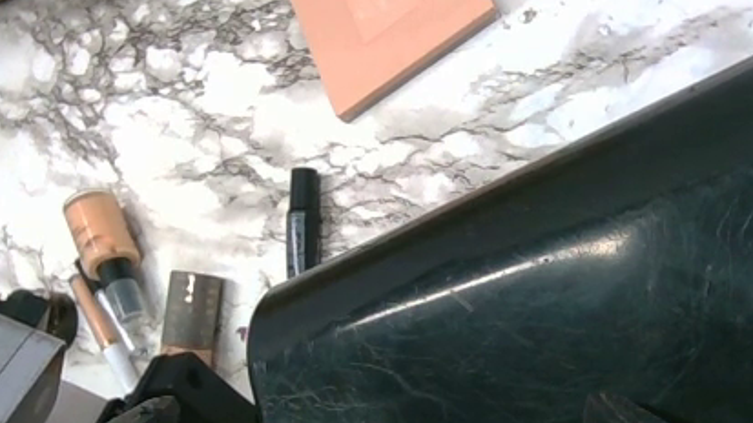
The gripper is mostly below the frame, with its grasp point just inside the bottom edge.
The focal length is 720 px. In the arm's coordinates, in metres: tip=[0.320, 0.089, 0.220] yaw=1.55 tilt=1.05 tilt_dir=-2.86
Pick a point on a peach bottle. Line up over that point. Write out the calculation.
Peach bottle: at (103, 234)
Spot straight below the gripper: (438, 411)
Error right in the image ≈ -0.319 m
Error up in the image ≈ 0.112 m
Image right, in the arm's axes = (cos(yaw), sin(yaw)) = (cos(1.55), sin(1.55)) = (0.021, 1.000)
Image up, in the arm's axes = (-sin(yaw), cos(yaw)) = (-1.000, 0.021)
Move = error right × image right + error up × image up = -0.319 × (0.021, 1.000) + 0.112 × (-1.000, 0.021) = (-0.119, -0.317) m
Goal = tip + move = (0.320, 0.089) + (-0.119, -0.317) = (0.201, -0.228) m
Length of the move = √((-0.119)² + (-0.317)²) = 0.339 m
Lined up already (within 0.02 m)? 0.339 ≥ 0.02, so no
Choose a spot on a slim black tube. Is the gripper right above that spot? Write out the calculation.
Slim black tube: at (303, 216)
Spot straight below the gripper: (438, 411)
Error right in the image ≈ -0.166 m
Error up in the image ≈ 0.107 m
Image right, in the arm's axes = (cos(yaw), sin(yaw)) = (cos(1.55), sin(1.55)) = (0.021, 1.000)
Image up, in the arm's axes = (-sin(yaw), cos(yaw)) = (-1.000, 0.021)
Move = error right × image right + error up × image up = -0.166 × (0.021, 1.000) + 0.107 × (-1.000, 0.021) = (-0.110, -0.164) m
Goal = tip + move = (0.320, 0.089) + (-0.110, -0.164) = (0.210, -0.075) m
Length of the move = √((-0.110)² + (-0.164)²) = 0.197 m
Lined up (within 0.02 m)? 0.197 ≥ 0.02, so no
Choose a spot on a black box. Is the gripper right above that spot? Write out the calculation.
Black box: at (646, 334)
Spot straight below the gripper: (438, 411)
Error right in the image ≈ 0.049 m
Error up in the image ≈ 0.016 m
Image right, in the arm's axes = (cos(yaw), sin(yaw)) = (cos(1.55), sin(1.55)) = (0.021, 1.000)
Image up, in the arm's axes = (-sin(yaw), cos(yaw)) = (-1.000, 0.021)
Move = error right × image right + error up × image up = 0.049 × (0.021, 1.000) + 0.016 × (-1.000, 0.021) = (-0.015, 0.049) m
Goal = tip + move = (0.320, 0.089) + (-0.015, 0.049) = (0.305, 0.138) m
Length of the move = √((-0.015)² + 0.049²) = 0.051 m
Lined up (within 0.02 m)? 0.051 ≥ 0.02, so no
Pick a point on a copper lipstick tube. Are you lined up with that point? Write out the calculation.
Copper lipstick tube: at (195, 312)
Spot straight below the gripper: (438, 411)
Error right in the image ≈ -0.243 m
Error up in the image ≈ 0.057 m
Image right, in the arm's axes = (cos(yaw), sin(yaw)) = (cos(1.55), sin(1.55)) = (0.021, 1.000)
Image up, in the arm's axes = (-sin(yaw), cos(yaw)) = (-1.000, 0.021)
Move = error right × image right + error up × image up = -0.243 × (0.021, 1.000) + 0.057 × (-1.000, 0.021) = (-0.062, -0.242) m
Goal = tip + move = (0.320, 0.089) + (-0.062, -0.242) = (0.258, -0.153) m
Length of the move = √((-0.062)² + (-0.242)²) = 0.250 m
Lined up (within 0.02 m)? 0.250 ≥ 0.02, so no
